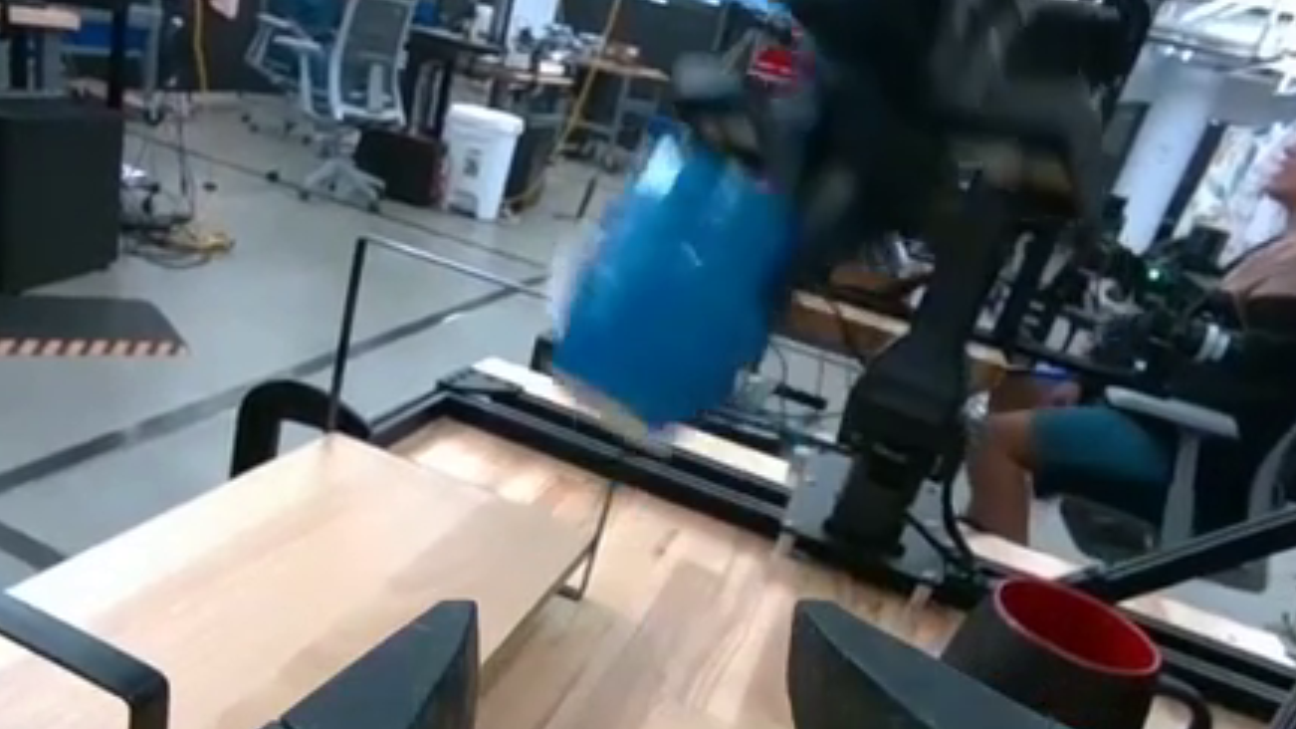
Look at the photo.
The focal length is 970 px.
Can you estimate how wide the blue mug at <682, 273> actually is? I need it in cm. approximately 7.9 centimetres
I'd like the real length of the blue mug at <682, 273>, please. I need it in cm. approximately 11.2 centimetres
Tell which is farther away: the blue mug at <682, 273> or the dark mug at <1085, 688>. the dark mug
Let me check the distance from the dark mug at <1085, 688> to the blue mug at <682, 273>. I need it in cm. approximately 28.8 centimetres
